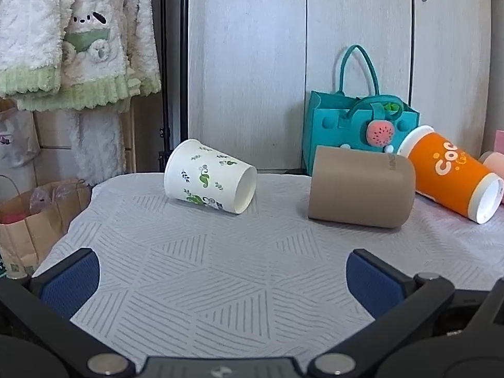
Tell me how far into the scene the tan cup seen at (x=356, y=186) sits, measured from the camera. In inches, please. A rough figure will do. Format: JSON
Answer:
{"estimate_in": 14}
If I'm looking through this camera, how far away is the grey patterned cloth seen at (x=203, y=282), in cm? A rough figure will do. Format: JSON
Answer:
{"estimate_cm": 28}
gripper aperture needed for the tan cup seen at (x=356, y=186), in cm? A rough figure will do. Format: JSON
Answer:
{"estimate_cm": 7}
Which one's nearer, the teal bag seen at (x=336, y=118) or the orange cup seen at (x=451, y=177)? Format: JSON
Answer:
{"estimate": "orange cup"}
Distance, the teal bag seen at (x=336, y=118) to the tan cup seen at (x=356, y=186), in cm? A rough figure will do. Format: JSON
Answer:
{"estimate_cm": 59}
